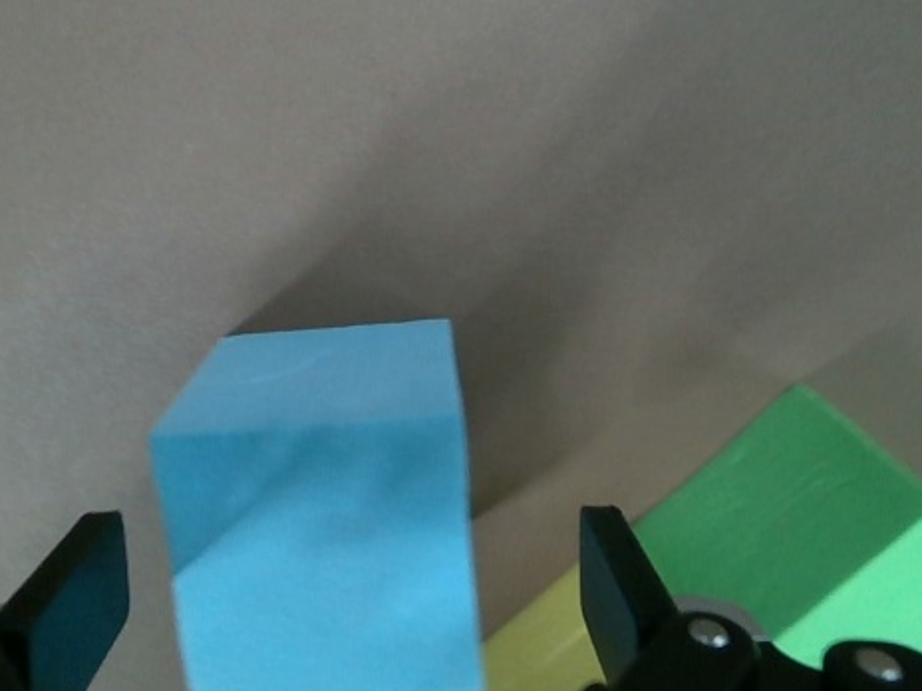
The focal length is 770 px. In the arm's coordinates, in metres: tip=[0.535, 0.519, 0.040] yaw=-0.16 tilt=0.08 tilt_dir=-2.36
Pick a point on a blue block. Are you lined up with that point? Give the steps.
Blue block: at (324, 517)
Going straight down, the gripper lands at: (353, 521)
Error right in the picture ≈ -0.003 m
Error up in the picture ≈ 0.012 m
Picture right, in the arm's axes = (cos(yaw), sin(yaw)) = (cos(-0.16), sin(-0.16)) = (0.987, -0.159)
Picture up, in the arm's axes = (-sin(yaw), cos(yaw)) = (0.159, 0.987)
Move = error right × picture right + error up × picture up = -0.003 × (0.987, -0.159) + 0.012 × (0.159, 0.987) = (-0.001, 0.012) m
Target = tip + move = (0.535, 0.519) + (-0.001, 0.012) = (0.534, 0.531) m
Length of the move = √((-0.001)² + 0.012²) = 0.012 m
Lined up (within 0.02 m)? 0.012 < 0.02, so yes
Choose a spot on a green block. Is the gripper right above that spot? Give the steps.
Green block: at (807, 539)
Going straight down, the gripper lands at: (353, 521)
Error right in the picture ≈ 0.096 m
Error up in the picture ≈ -0.005 m
Picture right, in the arm's axes = (cos(yaw), sin(yaw)) = (cos(-0.16), sin(-0.16)) = (0.987, -0.159)
Picture up, in the arm's axes = (-sin(yaw), cos(yaw)) = (0.159, 0.987)
Move = error right × picture right + error up × picture up = 0.096 × (0.987, -0.159) + (-0.005) × (0.159, 0.987) = (0.094, -0.020) m
Target = tip + move = (0.535, 0.519) + (0.094, -0.020) = (0.629, 0.499) m
Length of the move = √(0.094² + (-0.020)²) = 0.096 m
Lined up (within 0.02 m)? 0.096 ≥ 0.02, so no
